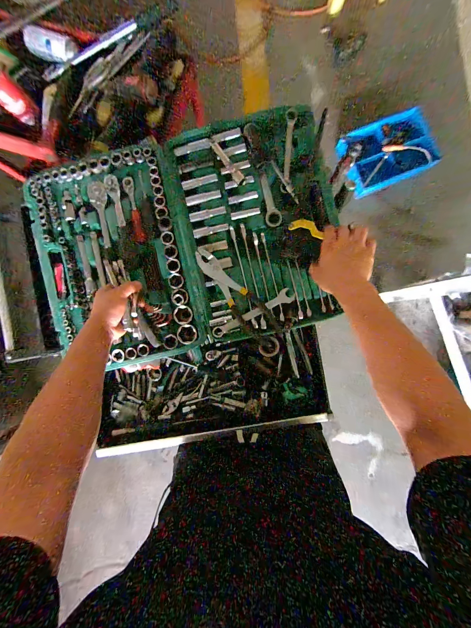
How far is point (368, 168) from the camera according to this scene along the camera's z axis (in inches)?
52.57

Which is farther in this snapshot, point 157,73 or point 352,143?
point 352,143

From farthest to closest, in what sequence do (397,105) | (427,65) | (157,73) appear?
1. (397,105)
2. (427,65)
3. (157,73)

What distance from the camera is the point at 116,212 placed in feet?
1.723

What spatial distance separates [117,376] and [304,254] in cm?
60.1

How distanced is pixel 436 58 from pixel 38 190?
1567mm

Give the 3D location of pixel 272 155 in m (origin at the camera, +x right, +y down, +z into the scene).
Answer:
(0.079, -0.337, 0.513)

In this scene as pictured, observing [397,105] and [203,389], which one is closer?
[203,389]

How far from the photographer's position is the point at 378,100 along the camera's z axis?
3.915 ft

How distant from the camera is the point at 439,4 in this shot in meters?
0.945

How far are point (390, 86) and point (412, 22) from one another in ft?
0.646

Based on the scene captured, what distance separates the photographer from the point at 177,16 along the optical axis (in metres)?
0.602

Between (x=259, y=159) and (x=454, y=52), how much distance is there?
1210mm

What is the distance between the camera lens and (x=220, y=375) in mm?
682

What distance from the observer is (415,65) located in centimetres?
104.8

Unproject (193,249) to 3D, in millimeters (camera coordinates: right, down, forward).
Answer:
(-88, -134, 503)

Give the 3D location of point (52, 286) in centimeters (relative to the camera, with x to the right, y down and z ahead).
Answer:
(-39.9, -6.0, 52.6)

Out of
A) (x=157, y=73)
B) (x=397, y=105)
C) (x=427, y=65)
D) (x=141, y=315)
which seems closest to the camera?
(x=141, y=315)

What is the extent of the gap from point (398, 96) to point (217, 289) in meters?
1.412

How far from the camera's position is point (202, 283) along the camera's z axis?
507 millimetres

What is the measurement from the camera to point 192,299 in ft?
1.657

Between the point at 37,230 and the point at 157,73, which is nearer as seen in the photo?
the point at 37,230

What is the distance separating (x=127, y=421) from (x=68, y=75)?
3.080 ft
